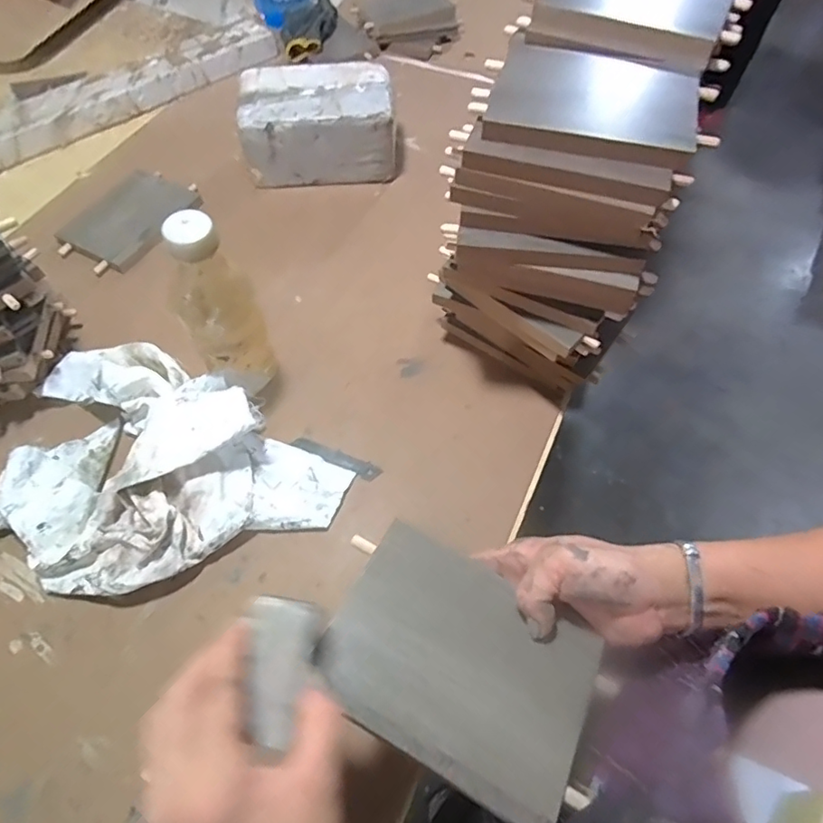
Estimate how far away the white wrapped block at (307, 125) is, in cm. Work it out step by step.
Endpoints: (236, 125), (396, 125)
Actual size ≈ 22.2 cm
Size in the image = 396 - 236 = 160 px
Focal length ≈ 540 px
Distance = focal length × actual size / size in the image = 540 × 22.2 / 160 = 74.9 cm
